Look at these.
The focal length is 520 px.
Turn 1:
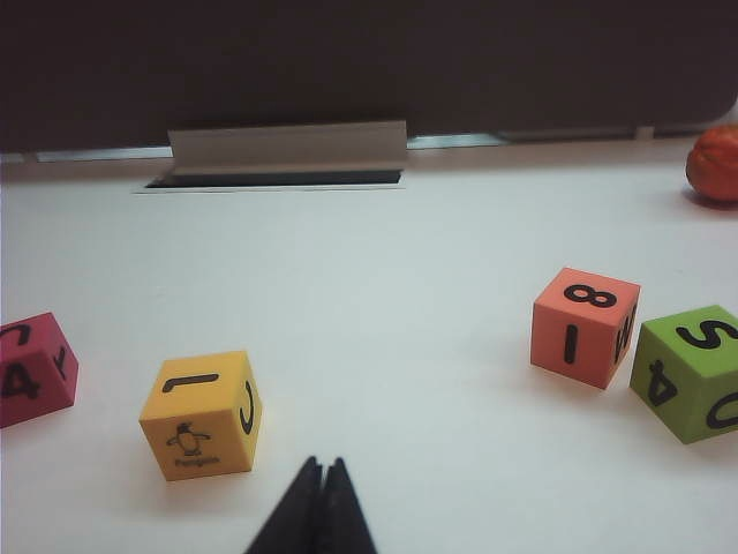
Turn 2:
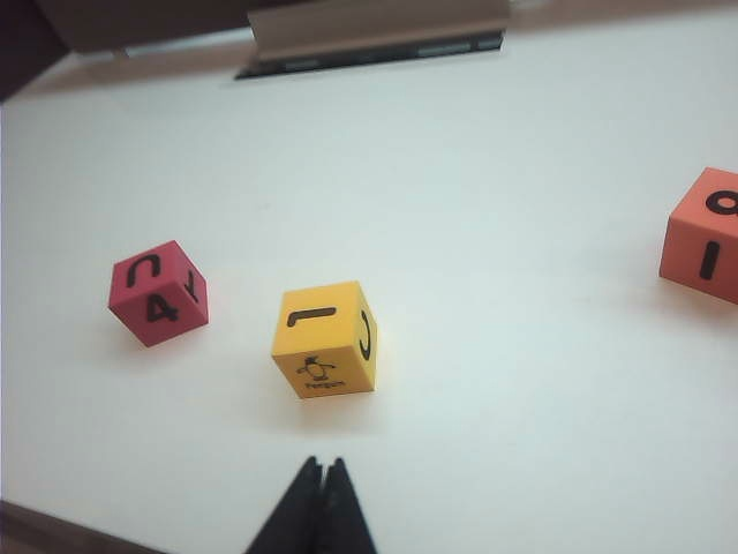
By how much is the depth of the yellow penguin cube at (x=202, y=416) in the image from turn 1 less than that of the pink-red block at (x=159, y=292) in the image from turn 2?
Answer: 9.6 cm
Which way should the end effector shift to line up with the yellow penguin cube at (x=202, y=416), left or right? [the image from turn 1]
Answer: left
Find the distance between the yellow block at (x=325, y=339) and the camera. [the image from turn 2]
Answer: 30.2 cm
